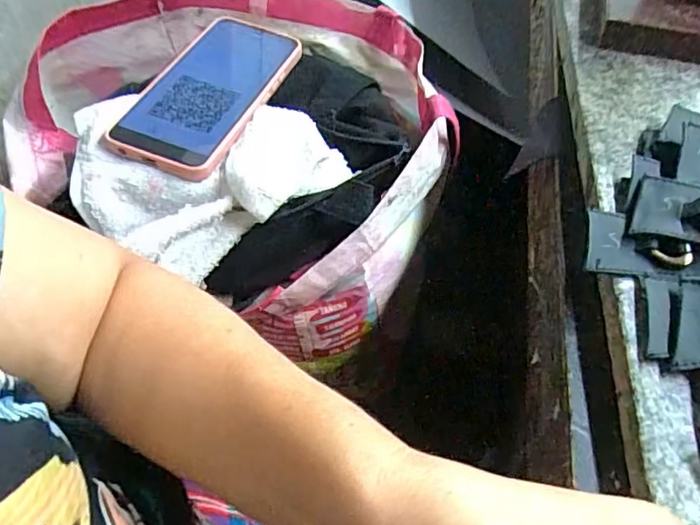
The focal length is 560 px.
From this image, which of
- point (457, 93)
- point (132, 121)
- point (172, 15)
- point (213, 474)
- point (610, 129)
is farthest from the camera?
point (457, 93)

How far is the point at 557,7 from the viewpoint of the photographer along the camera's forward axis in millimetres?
422

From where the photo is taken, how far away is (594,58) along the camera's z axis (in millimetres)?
358

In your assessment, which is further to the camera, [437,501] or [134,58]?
[134,58]

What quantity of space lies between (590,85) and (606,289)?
0.491 ft

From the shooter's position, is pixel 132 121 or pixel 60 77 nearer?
pixel 132 121

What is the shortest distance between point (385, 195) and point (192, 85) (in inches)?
6.91

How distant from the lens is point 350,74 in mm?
437

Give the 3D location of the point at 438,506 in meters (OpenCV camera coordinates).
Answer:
(0.026, 0.070, 0.159)

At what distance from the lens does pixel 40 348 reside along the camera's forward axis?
242mm

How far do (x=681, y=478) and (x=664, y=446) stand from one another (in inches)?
0.50

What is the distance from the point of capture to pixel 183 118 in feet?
1.333

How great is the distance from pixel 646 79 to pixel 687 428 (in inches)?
9.12

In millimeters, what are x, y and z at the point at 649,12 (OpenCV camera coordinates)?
(194, -162, 352)

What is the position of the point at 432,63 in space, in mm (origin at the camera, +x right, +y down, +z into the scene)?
(126, -303, 842)

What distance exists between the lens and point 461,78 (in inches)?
34.45

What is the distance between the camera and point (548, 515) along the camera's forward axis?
15.4cm

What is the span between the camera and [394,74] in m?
0.495

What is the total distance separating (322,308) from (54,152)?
0.285 m

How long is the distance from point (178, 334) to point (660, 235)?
9.19 inches

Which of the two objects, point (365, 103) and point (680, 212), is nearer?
point (680, 212)

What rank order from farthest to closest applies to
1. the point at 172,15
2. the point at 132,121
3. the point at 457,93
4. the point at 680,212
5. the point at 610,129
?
1. the point at 457,93
2. the point at 172,15
3. the point at 132,121
4. the point at 610,129
5. the point at 680,212

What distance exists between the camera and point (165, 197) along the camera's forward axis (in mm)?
388
